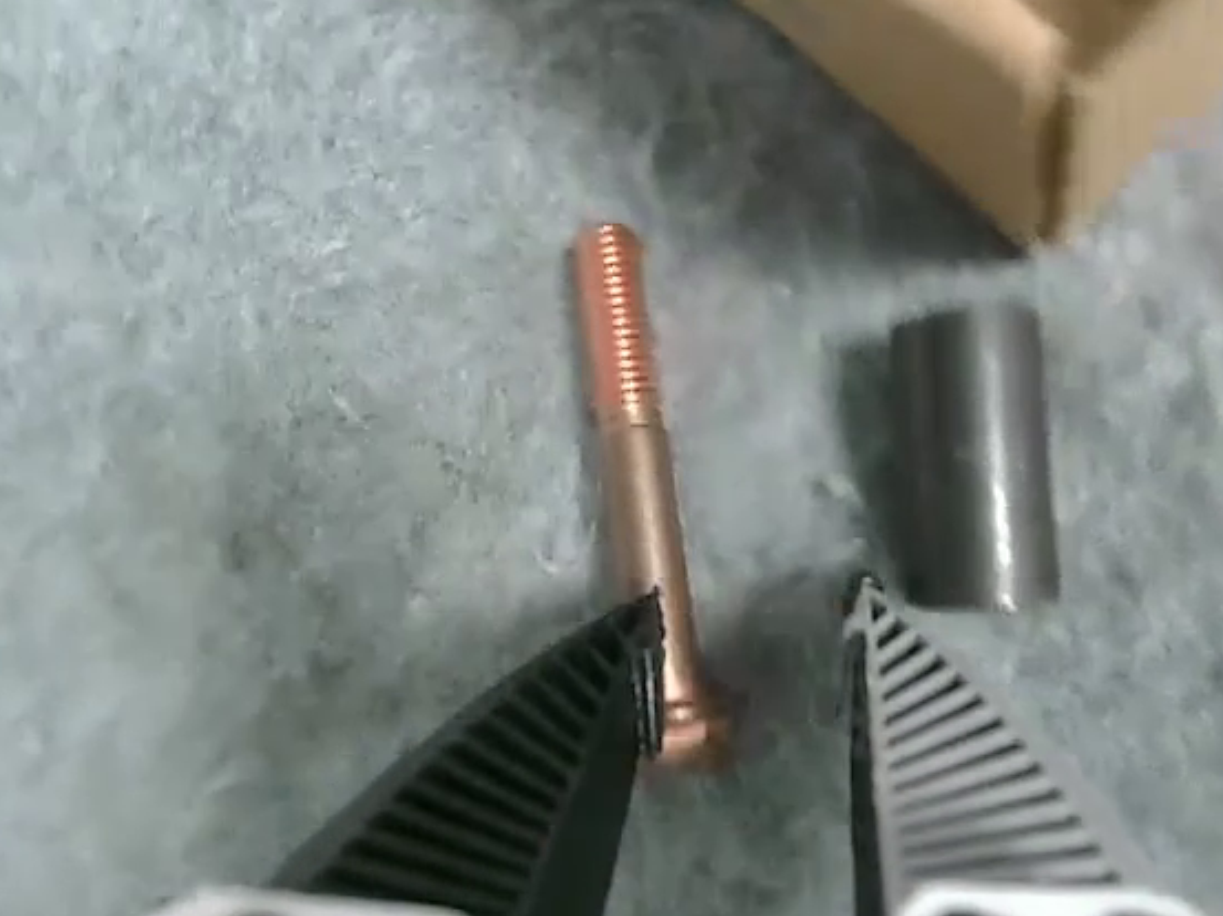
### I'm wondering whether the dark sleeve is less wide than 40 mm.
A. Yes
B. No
A

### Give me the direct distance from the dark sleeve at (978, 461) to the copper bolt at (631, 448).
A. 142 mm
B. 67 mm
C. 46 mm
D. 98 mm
C

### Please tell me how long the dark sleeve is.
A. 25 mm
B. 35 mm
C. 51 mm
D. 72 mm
B

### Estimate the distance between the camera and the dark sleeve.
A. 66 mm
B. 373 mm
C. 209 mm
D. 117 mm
D

